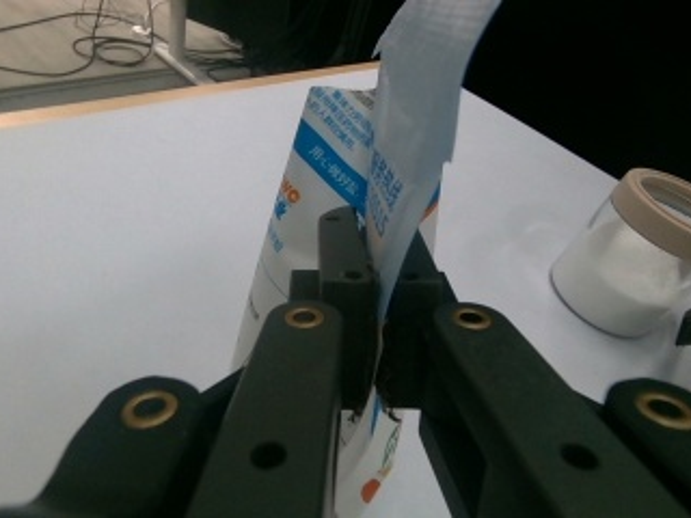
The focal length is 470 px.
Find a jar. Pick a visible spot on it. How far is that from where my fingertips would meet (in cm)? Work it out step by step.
Where the fingertips would meet: at (351, 239), depth: about 10.8 cm
Jar: at (653, 251), depth: about 28.7 cm
Ahead = object depth - fingertip depth = 28.7 - 10.8 = 17.9 cm
Right of the fingertips: about 19.5 cm
Down from the fingertips: about 0.0 cm
Total distance = sqrt(ahead^2 + right^2 + down^2) = sqrt(17.9^2 + 19.5^2 + 0.0^2) = 26.5 cm
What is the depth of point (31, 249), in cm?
25.2
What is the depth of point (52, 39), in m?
1.77
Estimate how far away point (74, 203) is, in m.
0.28
